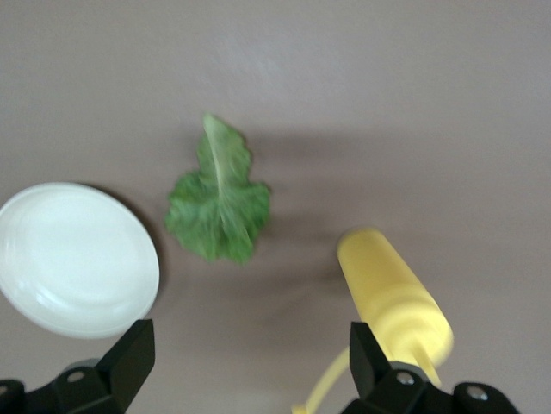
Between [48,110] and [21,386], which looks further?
[48,110]

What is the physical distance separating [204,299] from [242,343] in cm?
8.4

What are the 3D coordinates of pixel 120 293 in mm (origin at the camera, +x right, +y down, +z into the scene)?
(-203, 111, 430)

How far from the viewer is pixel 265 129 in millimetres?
374

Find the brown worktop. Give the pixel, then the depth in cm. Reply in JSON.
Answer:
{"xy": [413, 103], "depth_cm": 36.4}

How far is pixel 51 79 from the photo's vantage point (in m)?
0.36

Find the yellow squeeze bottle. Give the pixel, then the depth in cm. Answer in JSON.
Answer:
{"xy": [393, 297], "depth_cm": 27.0}

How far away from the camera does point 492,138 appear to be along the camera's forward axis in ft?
1.23

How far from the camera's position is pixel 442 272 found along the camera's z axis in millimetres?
427

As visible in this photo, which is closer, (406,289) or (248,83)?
(406,289)

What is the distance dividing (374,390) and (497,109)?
378mm

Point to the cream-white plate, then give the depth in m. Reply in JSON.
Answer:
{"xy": [73, 256], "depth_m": 0.414}

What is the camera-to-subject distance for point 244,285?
1.422 ft

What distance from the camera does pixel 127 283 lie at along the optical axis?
42.6cm

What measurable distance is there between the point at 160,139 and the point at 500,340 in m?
0.52

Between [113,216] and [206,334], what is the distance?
0.20 metres

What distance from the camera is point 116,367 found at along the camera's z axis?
0.375ft

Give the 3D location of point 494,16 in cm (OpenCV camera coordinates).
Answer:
(22.2, -19.6, 33.8)

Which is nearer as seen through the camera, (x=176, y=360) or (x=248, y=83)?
(x=248, y=83)

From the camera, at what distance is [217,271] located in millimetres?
427
